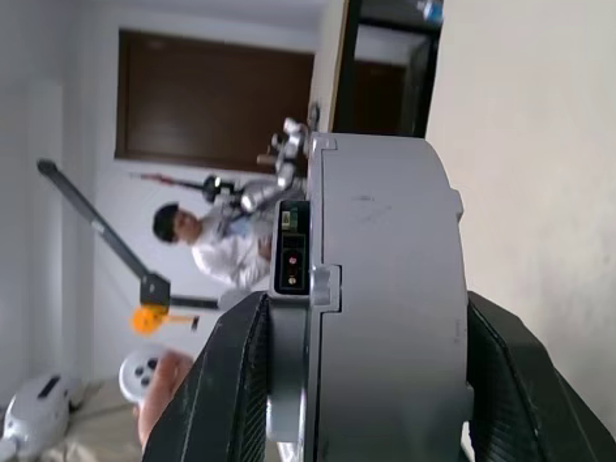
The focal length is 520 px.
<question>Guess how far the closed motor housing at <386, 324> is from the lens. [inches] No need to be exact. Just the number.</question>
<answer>3</answer>
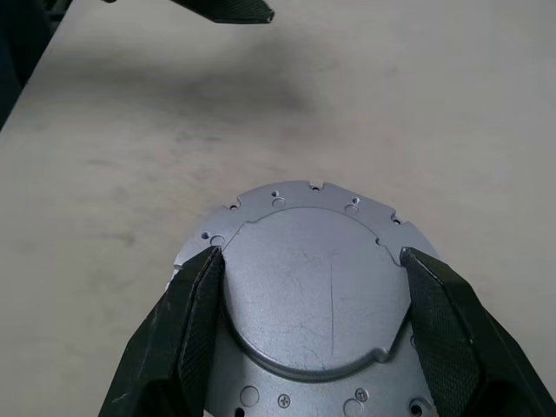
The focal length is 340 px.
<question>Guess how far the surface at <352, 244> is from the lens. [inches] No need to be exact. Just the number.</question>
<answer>4</answer>
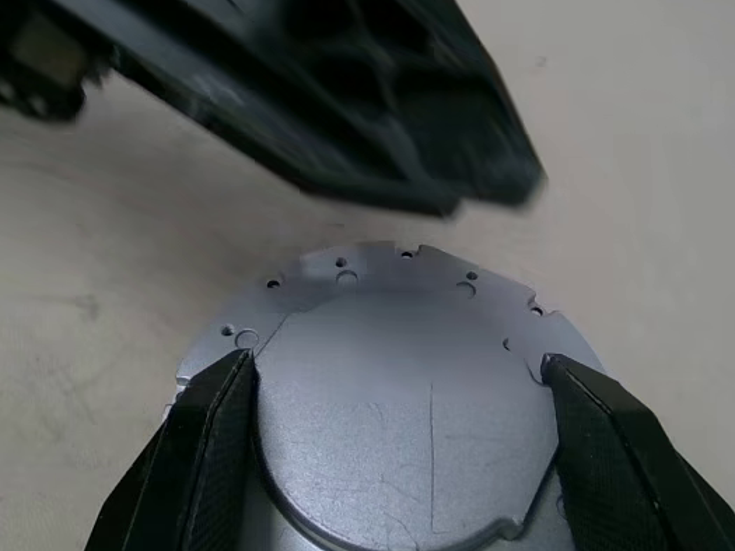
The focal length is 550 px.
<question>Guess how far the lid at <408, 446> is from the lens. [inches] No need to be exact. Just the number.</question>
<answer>4</answer>
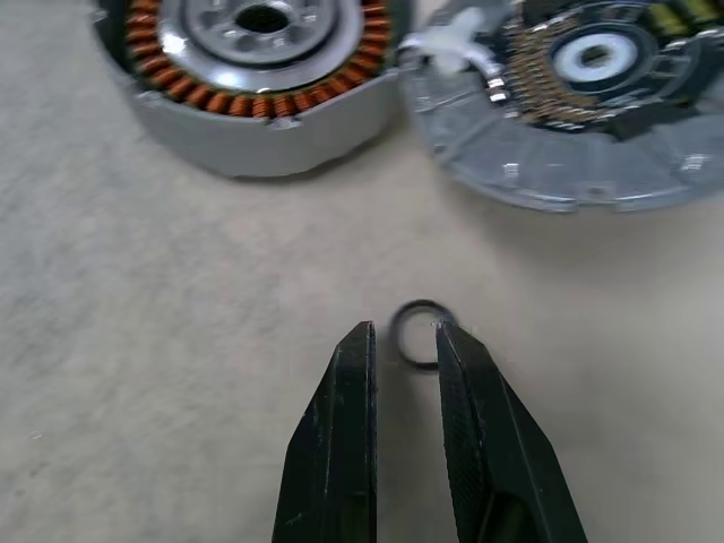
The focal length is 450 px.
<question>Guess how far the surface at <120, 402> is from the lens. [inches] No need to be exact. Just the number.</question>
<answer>4</answer>
